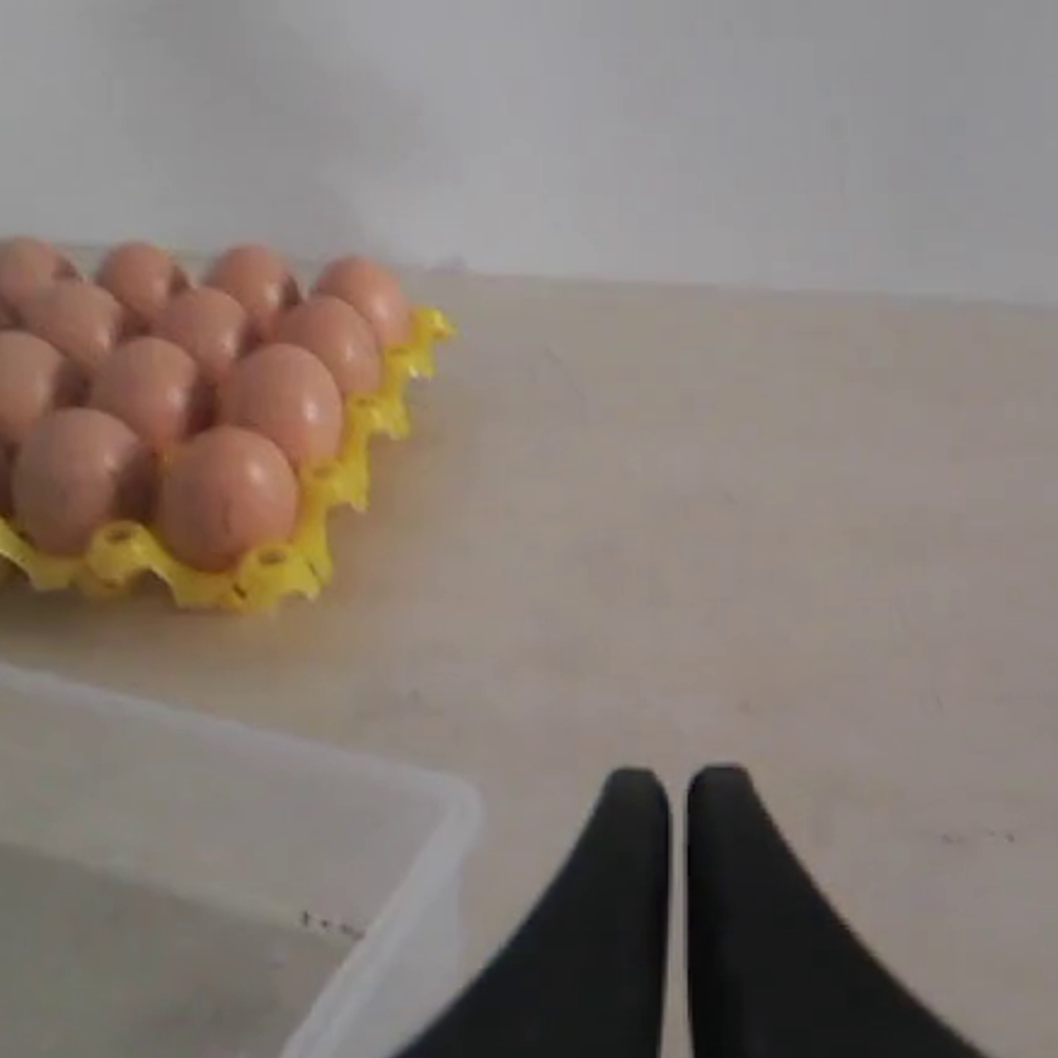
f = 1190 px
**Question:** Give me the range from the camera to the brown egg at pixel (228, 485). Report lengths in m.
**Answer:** 0.392 meters

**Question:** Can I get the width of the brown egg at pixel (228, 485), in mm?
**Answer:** 46 millimeters

